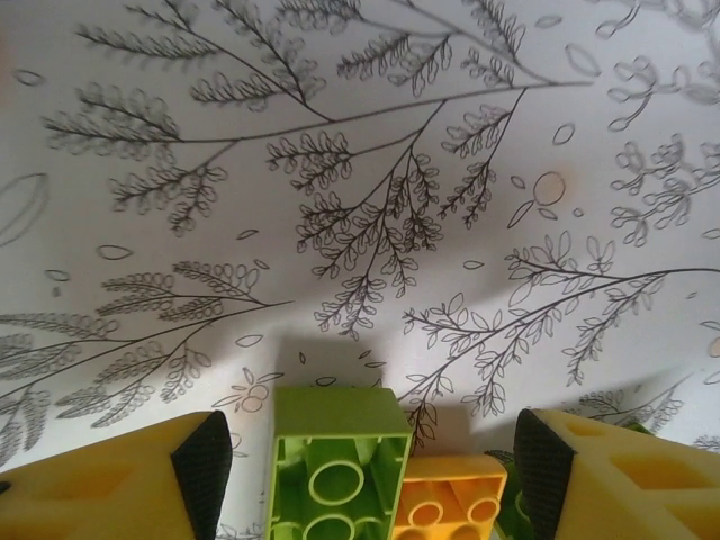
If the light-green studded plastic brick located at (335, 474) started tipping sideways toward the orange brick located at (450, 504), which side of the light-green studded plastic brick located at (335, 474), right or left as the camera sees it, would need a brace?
right
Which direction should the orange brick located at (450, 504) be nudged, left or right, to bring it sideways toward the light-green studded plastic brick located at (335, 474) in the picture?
left
